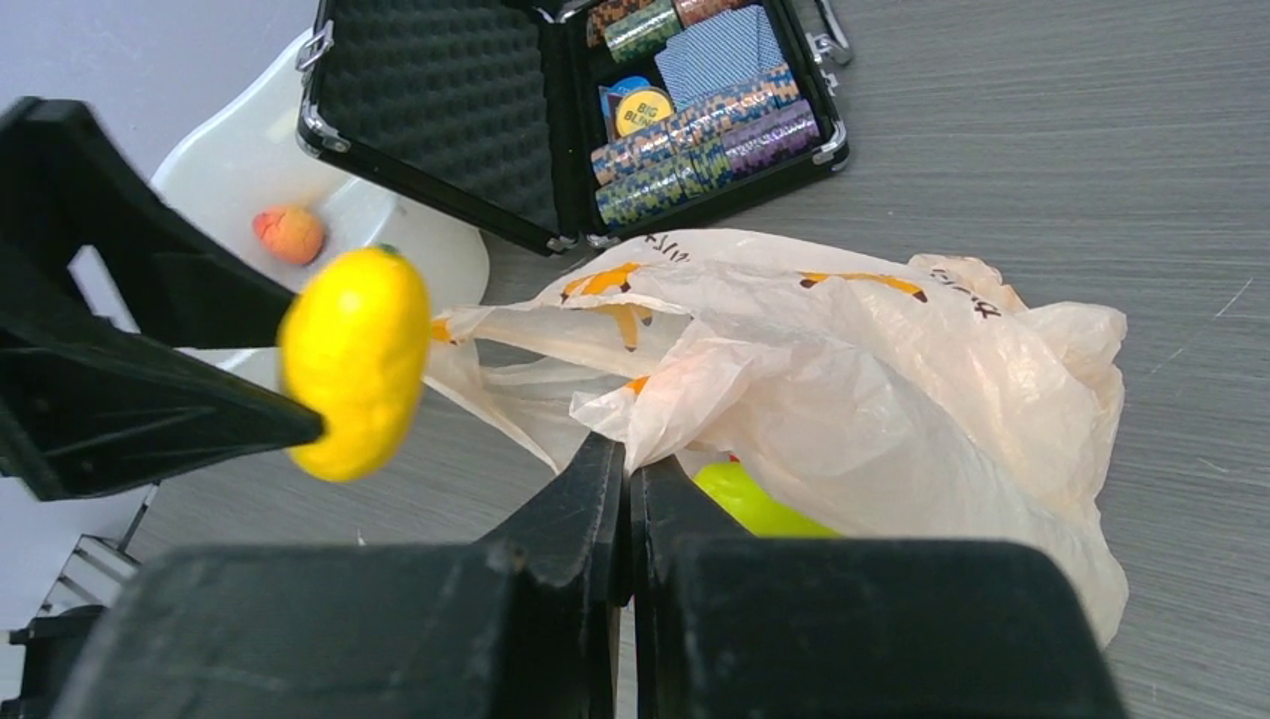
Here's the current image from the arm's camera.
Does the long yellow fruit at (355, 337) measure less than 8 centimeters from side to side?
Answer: Yes.
